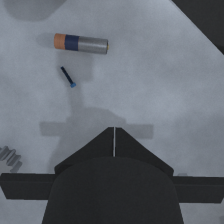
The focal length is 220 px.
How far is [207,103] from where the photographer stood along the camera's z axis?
234mm

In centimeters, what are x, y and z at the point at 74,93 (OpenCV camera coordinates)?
(-4.0, -2.0, 23.9)

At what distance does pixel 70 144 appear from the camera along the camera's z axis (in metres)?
0.26

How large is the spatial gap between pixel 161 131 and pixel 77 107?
9.8 centimetres

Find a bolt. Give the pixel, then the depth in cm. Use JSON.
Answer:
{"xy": [68, 77], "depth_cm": 22.8}

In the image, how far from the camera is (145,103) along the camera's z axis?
23.8cm

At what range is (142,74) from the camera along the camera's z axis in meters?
0.23

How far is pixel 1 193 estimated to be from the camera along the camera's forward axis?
300mm

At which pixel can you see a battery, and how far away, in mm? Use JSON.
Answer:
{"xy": [81, 44], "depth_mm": 205}

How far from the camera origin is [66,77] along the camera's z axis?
9.18 inches

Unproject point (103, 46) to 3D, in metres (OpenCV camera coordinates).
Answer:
(-0.008, -0.061, 0.205)

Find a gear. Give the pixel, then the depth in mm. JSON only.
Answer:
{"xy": [0, 163], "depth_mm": 252}

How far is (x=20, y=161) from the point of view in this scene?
0.28 meters

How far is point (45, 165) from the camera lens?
0.912 ft
